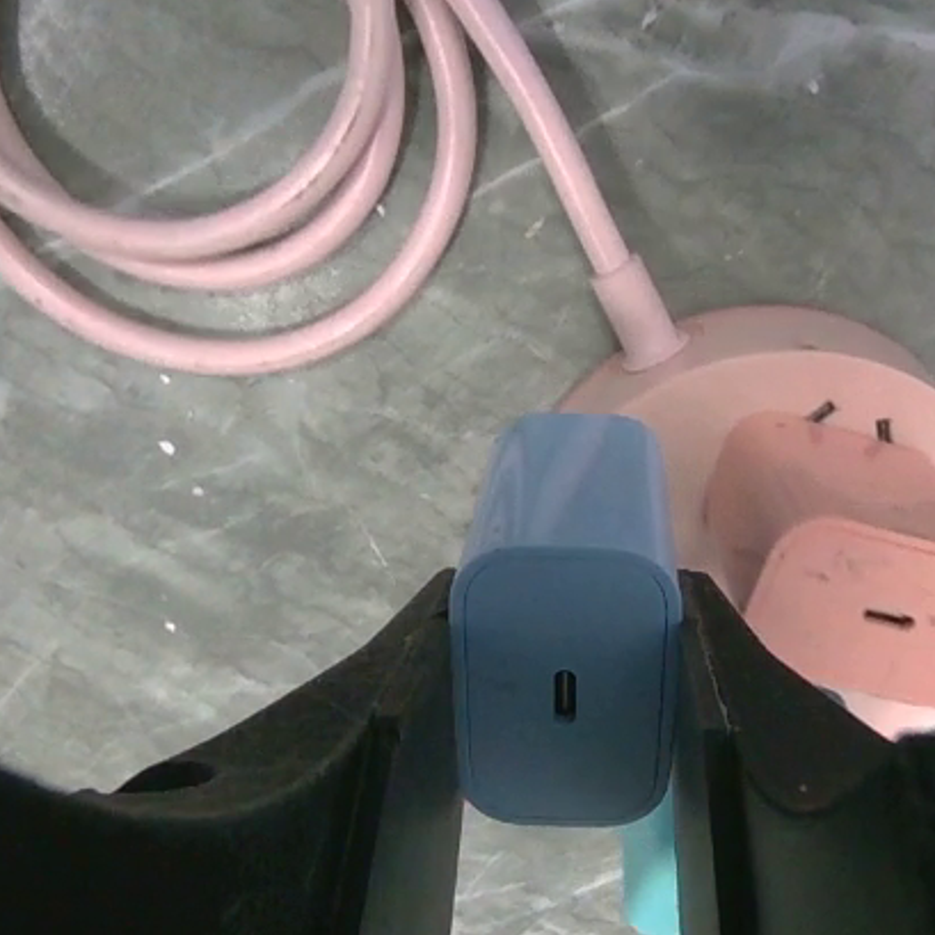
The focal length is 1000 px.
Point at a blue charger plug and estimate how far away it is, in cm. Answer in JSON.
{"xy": [563, 606], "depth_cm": 11.8}
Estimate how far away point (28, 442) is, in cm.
20.4
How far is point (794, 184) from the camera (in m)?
0.191
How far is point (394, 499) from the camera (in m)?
0.214
